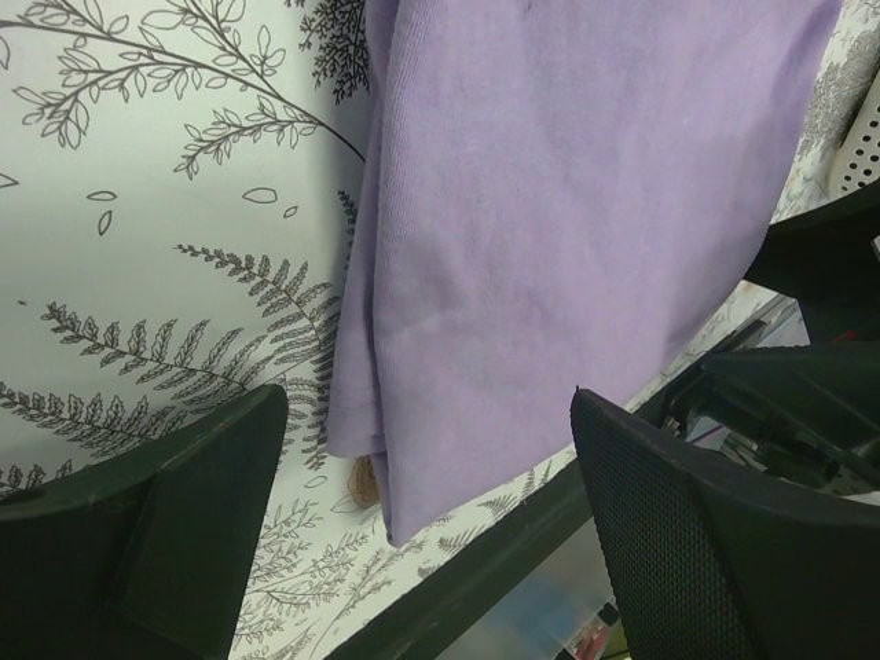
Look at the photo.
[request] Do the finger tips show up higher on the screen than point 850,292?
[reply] No.
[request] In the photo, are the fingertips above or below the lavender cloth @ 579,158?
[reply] In the photo, the fingertips are below the lavender cloth @ 579,158.
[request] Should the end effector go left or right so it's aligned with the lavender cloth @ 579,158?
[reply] Hmm, right.
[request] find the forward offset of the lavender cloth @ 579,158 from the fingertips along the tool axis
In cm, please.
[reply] About 7.4cm.
